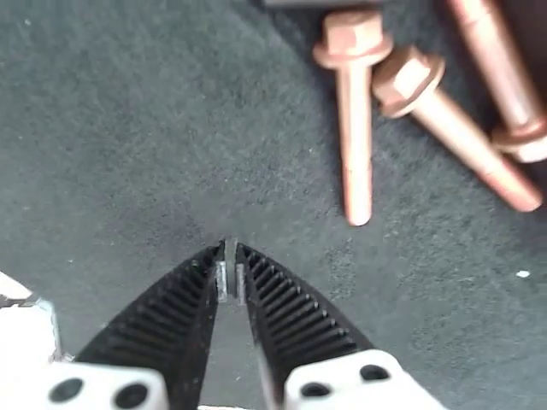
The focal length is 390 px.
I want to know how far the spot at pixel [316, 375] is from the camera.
Estimated at 7.7 centimetres.
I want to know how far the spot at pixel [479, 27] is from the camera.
Estimated at 10.4 centimetres.
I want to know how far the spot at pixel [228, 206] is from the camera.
Estimated at 15.5 centimetres.
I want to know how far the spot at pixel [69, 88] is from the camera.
Estimated at 14.2 centimetres.
